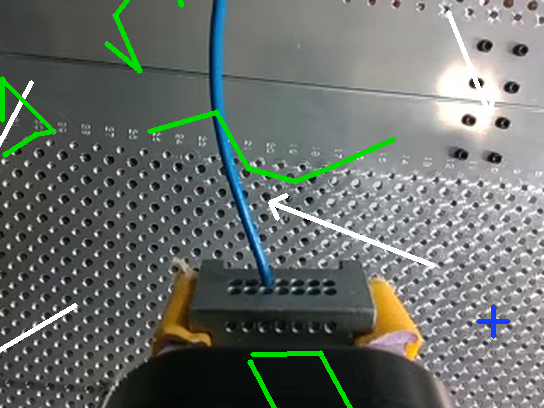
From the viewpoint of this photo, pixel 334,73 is 431 mm away.
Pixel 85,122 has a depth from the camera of 442 mm.
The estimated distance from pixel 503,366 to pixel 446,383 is 60 mm.
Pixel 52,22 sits 420 mm from the camera.
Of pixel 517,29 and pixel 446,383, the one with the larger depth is pixel 446,383.
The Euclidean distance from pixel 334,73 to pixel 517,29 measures 152 mm.
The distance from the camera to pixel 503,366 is 513 mm.
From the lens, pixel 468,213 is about 466 mm away.
